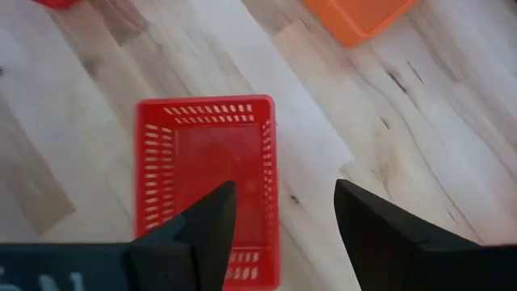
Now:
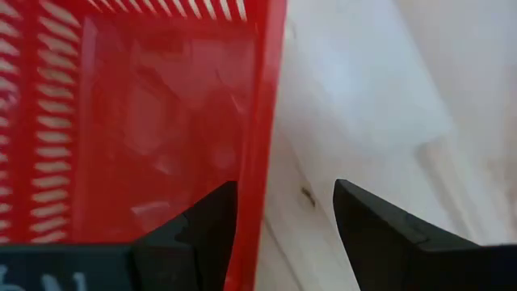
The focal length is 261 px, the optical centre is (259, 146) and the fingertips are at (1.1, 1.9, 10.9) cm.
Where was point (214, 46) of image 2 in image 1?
[242, 134]
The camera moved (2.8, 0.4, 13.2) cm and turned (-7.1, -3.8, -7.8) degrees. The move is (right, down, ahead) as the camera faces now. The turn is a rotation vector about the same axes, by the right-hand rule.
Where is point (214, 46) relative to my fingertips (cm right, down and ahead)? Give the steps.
Match in image 1: (242, 134)
Lens distortion: small
With the camera's turn undone = (242, 134) rotated by (7.1, 3.8, 7.8) degrees = (263, 100)
Disparity in y = 100 - 46 = 54 px
Pixels from centre = 100 - 146 = -46 px
Depth = (focal length × move down - pixels from centre × move ahead) / disparity = (261 × 0.4 - (-46) × 13.2) / 54 = (104.4 - (-607.2)) / 54 = 711.6 / 54 = 13.2 cm
Right of the camera = (x - centre x) × depth / focal length = (214 - 259) × 13.2 / 261 = -2.3 cm
Down from the camera = (y - centre y) × depth / focal length = (46 - 146) × 13.2 / 261 = -5.1 cm
Offset = (right, down, depth) - fingertips = (-2.3, -5.1, 13.2) - (1.1, 1.9, 10.9) = (-3.4, -7.0, 2.3) cm
Between the fingers? no
